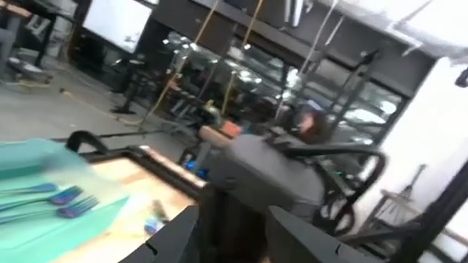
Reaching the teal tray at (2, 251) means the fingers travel 0.20 m left, 0.11 m down and 0.13 m forward.
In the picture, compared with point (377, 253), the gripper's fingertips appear higher.
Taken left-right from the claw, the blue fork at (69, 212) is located 0.22 m left.
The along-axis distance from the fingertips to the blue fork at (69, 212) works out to 0.31 m.
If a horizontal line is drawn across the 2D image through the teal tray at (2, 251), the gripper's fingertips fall above it.
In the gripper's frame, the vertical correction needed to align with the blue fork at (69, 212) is 0.17 m down.
